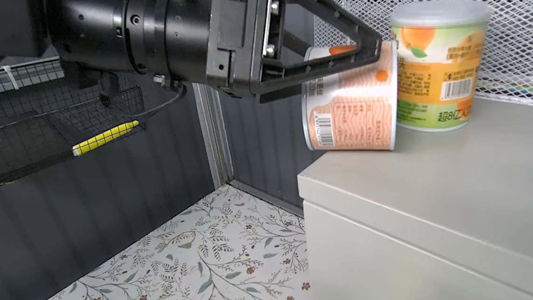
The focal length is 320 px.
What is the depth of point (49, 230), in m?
0.634
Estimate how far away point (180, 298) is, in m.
0.585
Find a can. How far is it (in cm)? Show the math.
Position in the image: (348, 100)
Opposite edges: (302, 95), (397, 95)
Size in the image = 397 - 302 = 95 px
Real size: about 6.4 cm
Depth = focal length * real size / size in the image = 320 * 6.4 / 95 = 21.6 cm
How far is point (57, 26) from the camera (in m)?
0.195
